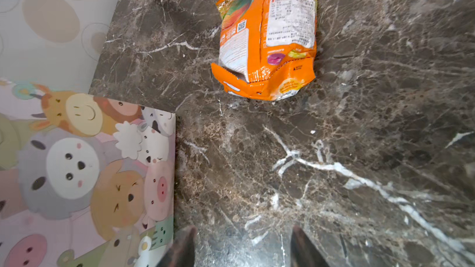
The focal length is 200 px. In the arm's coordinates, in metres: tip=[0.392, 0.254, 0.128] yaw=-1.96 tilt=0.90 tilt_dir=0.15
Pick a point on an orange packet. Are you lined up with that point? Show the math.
Orange packet: pixel (267, 37)
Going straight down, the gripper lands at: (304, 212)
Gap right in the image ~ -0.008 m
Gap up in the image ~ 0.157 m
Image right, in the arm's axes = (cos(yaw), sin(yaw)) = (cos(-1.96), sin(-1.96)) = (-0.379, -0.925)
Image up, in the arm's axes = (-sin(yaw), cos(yaw)) = (0.925, -0.379)
Move = gap right * image right + gap up * image up = -0.008 * (-0.379, -0.925) + 0.157 * (0.925, -0.379) = (0.148, -0.052) m
Target = tip + move = (0.392, 0.254) + (0.148, -0.052) = (0.540, 0.202) m
Distance to move = sqrt(0.148**2 + (-0.052)**2) = 0.157 m
Lined up (within 0.02 m)? 0.157 >= 0.02, so no
